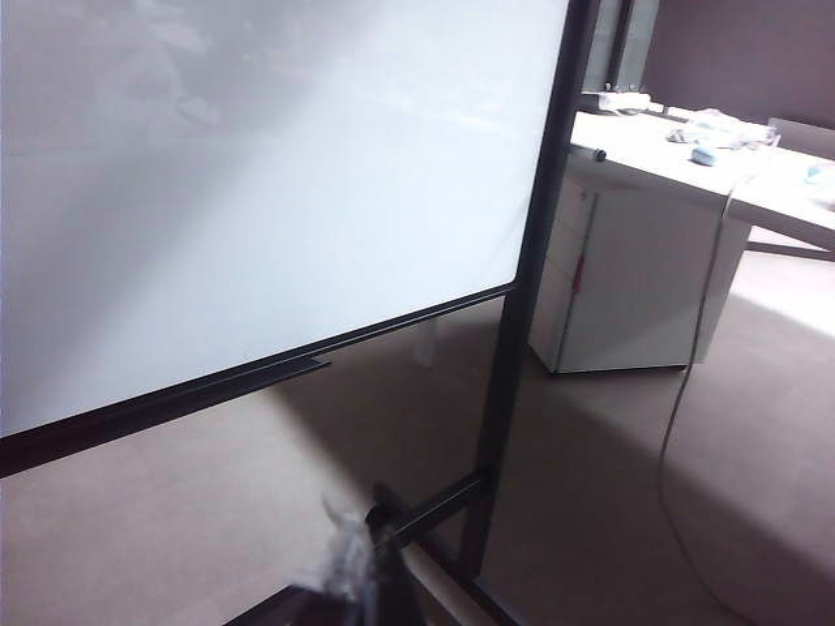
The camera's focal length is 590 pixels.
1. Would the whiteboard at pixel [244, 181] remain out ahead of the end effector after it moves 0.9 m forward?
no
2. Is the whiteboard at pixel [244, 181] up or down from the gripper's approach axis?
down
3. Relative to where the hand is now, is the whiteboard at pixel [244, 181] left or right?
left
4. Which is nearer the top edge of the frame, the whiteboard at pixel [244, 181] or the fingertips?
the whiteboard at pixel [244, 181]
